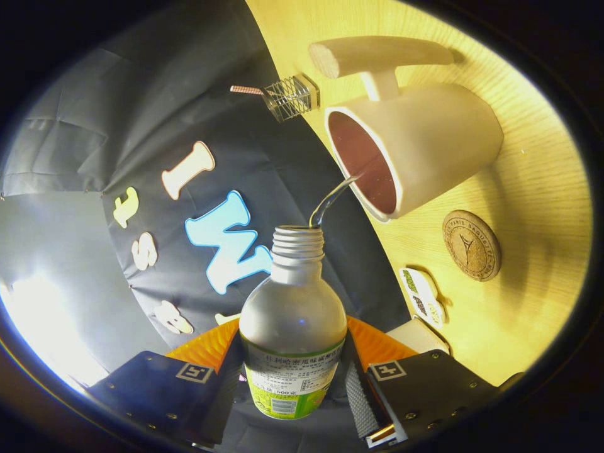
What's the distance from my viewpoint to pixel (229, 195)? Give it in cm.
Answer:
71.2 cm
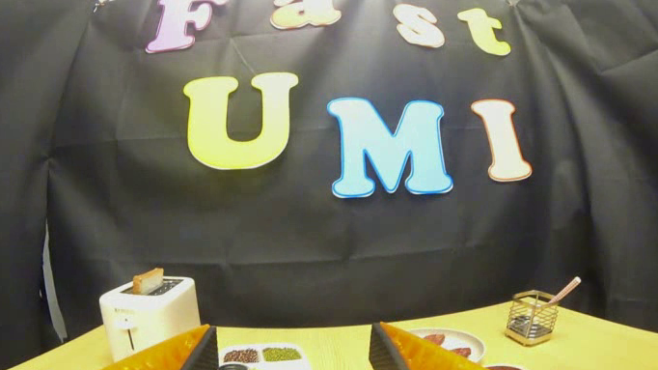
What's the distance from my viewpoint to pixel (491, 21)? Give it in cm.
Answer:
103.3 cm
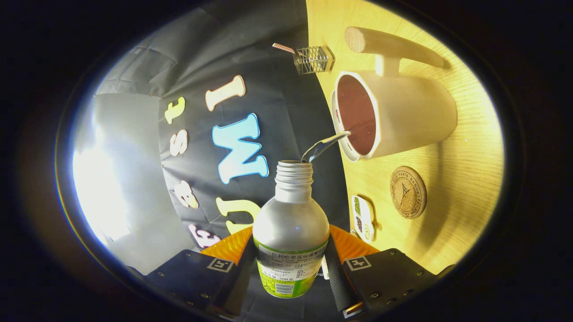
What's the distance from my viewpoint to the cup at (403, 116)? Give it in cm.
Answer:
6.2 cm
